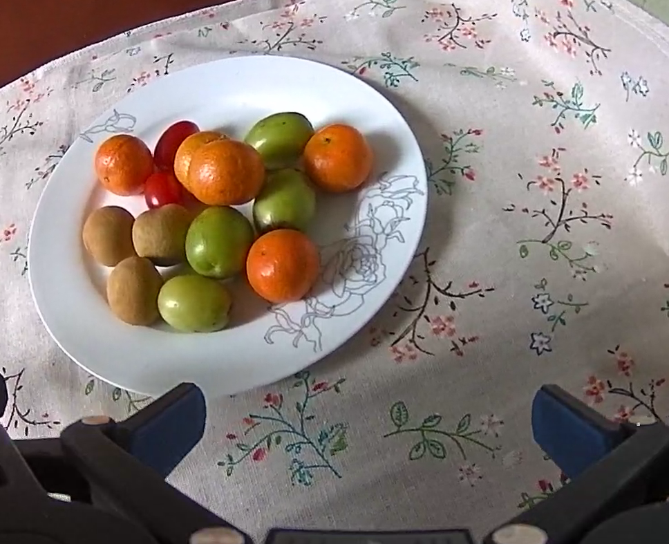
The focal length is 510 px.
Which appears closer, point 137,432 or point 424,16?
point 137,432

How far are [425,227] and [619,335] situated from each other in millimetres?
100

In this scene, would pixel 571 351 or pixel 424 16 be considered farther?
pixel 424 16

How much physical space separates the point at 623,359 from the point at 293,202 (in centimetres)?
15.5

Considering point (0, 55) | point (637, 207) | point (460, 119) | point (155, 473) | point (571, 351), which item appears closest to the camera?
point (155, 473)

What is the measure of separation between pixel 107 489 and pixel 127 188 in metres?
0.20

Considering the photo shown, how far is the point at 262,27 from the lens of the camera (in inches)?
12.96

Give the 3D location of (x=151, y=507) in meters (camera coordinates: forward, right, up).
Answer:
(0.065, -0.027, -0.033)

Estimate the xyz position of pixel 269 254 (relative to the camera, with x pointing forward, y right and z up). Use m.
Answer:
(0.200, -0.025, 0.007)

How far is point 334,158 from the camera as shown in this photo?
22.6cm

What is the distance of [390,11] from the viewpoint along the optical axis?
31.5 centimetres

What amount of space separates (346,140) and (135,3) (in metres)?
0.22

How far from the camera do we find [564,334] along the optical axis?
0.642 ft

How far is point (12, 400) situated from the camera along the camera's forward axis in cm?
20.5

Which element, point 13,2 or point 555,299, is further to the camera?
point 13,2

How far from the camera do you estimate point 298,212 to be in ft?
0.71

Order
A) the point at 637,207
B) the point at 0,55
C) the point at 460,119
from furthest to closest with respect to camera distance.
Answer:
the point at 0,55 → the point at 460,119 → the point at 637,207

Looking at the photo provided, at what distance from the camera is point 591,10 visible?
8.22 inches

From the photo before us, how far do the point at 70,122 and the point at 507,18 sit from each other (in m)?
0.30

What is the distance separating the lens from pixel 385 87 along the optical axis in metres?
0.28

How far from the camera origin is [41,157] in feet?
0.93

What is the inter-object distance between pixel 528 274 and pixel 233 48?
232 millimetres

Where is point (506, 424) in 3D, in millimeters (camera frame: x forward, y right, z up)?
(184, 66, -59)
